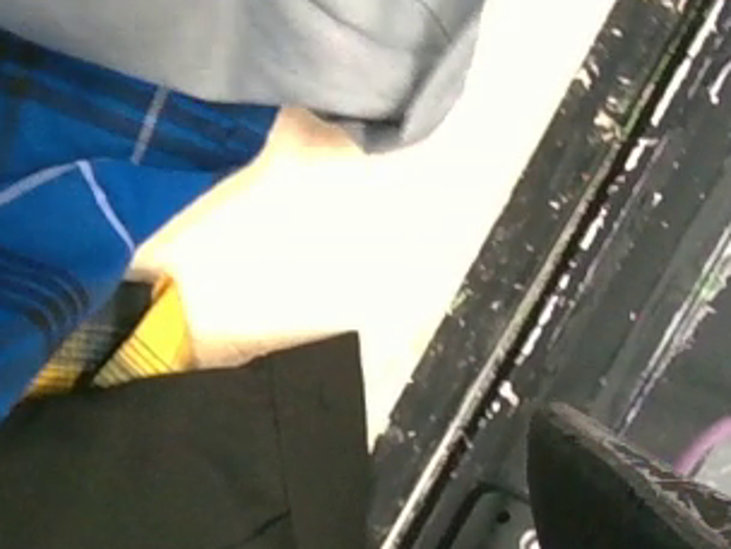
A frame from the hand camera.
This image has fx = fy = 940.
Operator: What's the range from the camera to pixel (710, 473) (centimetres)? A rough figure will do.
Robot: 44 centimetres
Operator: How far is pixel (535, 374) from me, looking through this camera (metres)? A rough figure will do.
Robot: 0.40 metres
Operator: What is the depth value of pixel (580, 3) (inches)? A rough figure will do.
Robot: 15 inches
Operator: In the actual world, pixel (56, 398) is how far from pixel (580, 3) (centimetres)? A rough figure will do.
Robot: 25 centimetres
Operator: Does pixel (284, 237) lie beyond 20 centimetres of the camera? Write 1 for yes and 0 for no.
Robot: 1
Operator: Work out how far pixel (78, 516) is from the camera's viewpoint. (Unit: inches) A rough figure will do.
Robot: 13 inches
